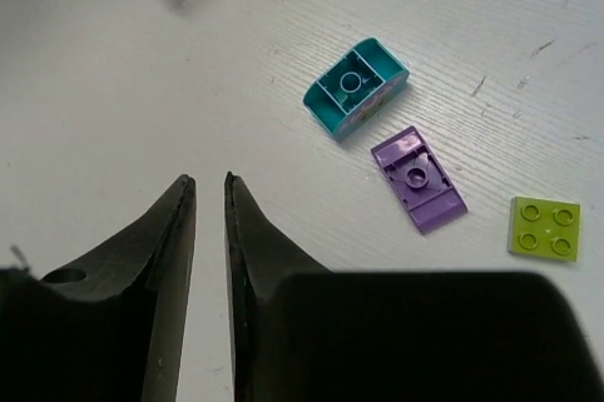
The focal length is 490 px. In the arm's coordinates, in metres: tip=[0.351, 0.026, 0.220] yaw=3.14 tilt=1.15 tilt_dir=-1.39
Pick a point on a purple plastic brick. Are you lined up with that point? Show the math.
Purple plastic brick: pixel (426, 193)
Going straight down, the gripper lands at: (334, 219)
Error right in the picture ≈ 0.061 m
Error up in the picture ≈ 0.014 m
Picture right, in the arm's axes = (cos(yaw), sin(yaw)) = (cos(3.14), sin(3.14)) = (-1.000, 0.002)
Picture up, in the arm's axes = (-sin(yaw), cos(yaw)) = (-0.002, -1.000)
Move = error right * picture right + error up * picture up = 0.061 * (-1.000, 0.002) + 0.014 * (-0.002, -1.000) = (-0.061, -0.014) m
Goal = tip + move = (0.351, 0.026) + (-0.061, -0.014) = (0.290, 0.012) m
Distance to move = sqrt((-0.061)^2 + (-0.014)^2) = 0.063 m
Lined up (within 0.02 m)? 0.063 >= 0.02, so no
